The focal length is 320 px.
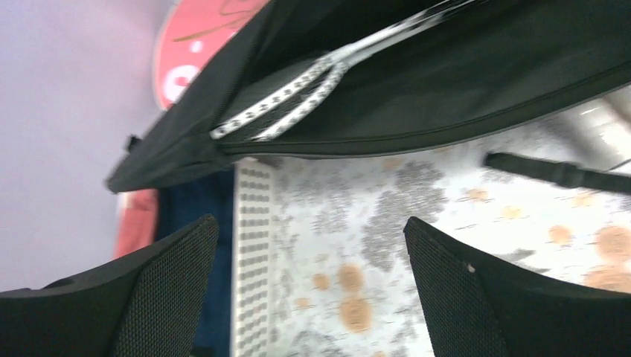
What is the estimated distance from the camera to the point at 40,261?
1.346 feet

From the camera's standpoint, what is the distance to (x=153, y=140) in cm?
25.5

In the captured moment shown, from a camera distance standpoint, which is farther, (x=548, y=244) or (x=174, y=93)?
(x=174, y=93)

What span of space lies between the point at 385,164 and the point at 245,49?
20.7 cm

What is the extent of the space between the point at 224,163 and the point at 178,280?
0.475ft

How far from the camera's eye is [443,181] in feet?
1.121

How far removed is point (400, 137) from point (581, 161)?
0.613 feet

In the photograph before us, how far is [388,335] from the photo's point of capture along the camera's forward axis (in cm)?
35.0

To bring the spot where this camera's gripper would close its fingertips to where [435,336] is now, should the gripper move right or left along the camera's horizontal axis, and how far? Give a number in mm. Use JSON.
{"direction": "right", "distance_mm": 44}

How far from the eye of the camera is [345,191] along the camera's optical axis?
0.389 metres

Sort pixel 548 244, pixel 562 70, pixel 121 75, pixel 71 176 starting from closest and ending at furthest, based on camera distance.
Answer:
pixel 562 70 < pixel 548 244 < pixel 71 176 < pixel 121 75

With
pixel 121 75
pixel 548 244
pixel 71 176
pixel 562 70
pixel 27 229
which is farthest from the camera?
pixel 121 75

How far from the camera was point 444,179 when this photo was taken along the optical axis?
34.1 centimetres

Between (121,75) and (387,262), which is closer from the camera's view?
(387,262)

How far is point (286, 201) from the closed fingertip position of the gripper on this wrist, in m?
0.276

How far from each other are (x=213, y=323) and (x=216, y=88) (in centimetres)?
28.1

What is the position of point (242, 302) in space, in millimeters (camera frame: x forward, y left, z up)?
(350, 82, -132)

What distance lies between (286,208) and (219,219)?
0.085 metres

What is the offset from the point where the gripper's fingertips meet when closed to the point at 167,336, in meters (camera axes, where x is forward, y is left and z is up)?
(-0.051, 0.044, -0.029)

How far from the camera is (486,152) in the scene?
1.072 feet

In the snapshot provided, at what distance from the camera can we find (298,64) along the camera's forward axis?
0.805ft

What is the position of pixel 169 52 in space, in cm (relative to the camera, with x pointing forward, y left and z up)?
(51.4, 23.9, 21.0)

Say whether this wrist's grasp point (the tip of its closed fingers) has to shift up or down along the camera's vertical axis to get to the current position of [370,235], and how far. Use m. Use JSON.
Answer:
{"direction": "down", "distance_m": 0.043}

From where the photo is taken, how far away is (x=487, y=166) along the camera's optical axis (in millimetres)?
324

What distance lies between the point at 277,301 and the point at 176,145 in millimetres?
262

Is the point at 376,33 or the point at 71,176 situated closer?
the point at 376,33

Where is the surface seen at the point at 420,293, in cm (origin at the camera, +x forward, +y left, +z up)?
(13.0, -4.2, -4.6)
